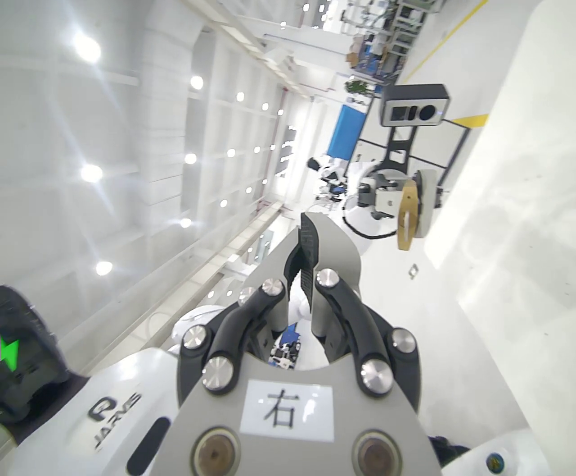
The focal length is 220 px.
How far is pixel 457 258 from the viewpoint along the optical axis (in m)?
0.444

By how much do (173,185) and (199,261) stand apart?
6.881 ft

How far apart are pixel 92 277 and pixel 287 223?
5.097 meters

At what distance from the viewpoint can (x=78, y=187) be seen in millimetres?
2645

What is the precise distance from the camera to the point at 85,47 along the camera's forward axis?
7.270ft

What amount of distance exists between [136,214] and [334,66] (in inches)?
203.11

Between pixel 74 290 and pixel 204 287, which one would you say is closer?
pixel 74 290

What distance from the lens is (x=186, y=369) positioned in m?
0.062

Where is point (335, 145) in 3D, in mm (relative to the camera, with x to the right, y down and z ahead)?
(392, -708, 1884)

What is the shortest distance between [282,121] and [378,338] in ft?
24.702

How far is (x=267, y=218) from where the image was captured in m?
6.837

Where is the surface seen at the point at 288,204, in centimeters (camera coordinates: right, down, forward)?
(-4.8, -73.1, 721.7)

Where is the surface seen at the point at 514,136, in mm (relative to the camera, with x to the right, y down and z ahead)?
(417, -167, 375)

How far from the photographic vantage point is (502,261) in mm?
329

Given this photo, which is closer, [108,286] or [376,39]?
[108,286]

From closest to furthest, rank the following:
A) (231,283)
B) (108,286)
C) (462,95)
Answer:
(462,95) < (108,286) < (231,283)

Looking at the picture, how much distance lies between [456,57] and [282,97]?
515.2 centimetres

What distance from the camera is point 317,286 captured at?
0.289 ft

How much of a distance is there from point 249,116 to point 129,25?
10.312 feet

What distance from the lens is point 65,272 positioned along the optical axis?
8.978ft

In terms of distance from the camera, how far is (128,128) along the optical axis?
3.019 m

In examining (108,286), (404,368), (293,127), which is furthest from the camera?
(293,127)
